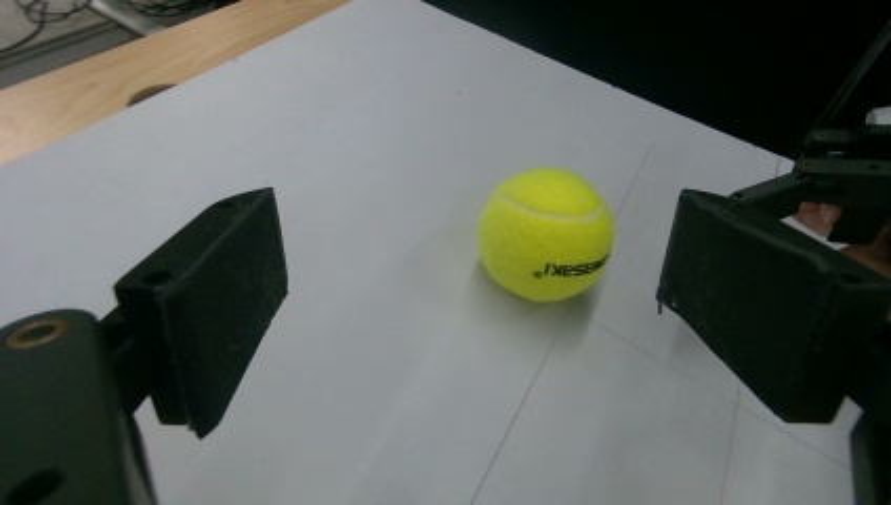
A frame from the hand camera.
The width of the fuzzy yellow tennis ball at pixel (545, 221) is 0.062 m.
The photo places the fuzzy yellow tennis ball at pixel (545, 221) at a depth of 0.202 m.
